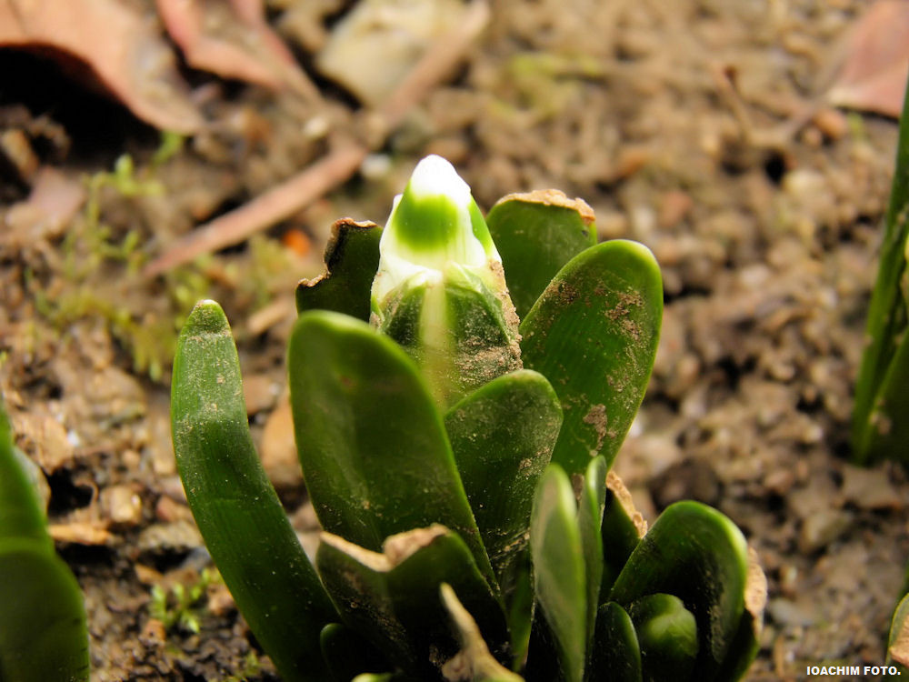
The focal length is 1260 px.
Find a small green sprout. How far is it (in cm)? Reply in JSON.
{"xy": [182, 602], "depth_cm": 16.8}
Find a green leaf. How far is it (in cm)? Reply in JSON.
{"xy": [370, 436], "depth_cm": 12.0}
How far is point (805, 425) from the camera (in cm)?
20.4
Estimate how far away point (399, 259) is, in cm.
12.9
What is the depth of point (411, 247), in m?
0.128
